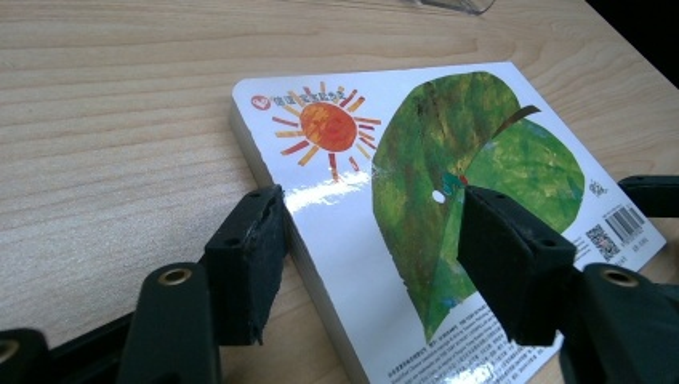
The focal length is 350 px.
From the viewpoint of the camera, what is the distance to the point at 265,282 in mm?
75

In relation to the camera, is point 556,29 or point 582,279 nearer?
point 582,279

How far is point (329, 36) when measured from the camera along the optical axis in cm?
17.9

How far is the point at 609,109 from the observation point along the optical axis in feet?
0.93

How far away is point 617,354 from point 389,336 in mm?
57

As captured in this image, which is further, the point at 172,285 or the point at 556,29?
the point at 556,29

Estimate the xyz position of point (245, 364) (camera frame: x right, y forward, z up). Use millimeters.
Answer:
(-24, 89, -44)

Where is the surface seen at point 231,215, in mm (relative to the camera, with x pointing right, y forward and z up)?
(-24, 77, -5)

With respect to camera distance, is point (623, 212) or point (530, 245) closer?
point (530, 245)

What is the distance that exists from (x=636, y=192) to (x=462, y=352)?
0.16 meters

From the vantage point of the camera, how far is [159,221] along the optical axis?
9.9 cm

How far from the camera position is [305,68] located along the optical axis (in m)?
0.16

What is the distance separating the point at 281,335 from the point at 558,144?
6.65 inches

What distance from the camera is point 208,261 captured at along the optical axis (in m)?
0.07

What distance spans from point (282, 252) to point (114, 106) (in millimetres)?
73

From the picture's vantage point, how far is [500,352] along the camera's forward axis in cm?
9.2

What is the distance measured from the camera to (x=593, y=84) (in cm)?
29.9

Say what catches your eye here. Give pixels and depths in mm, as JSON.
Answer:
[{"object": "book", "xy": [449, 216], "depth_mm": 120}, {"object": "bench", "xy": [111, 120], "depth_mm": 109}]
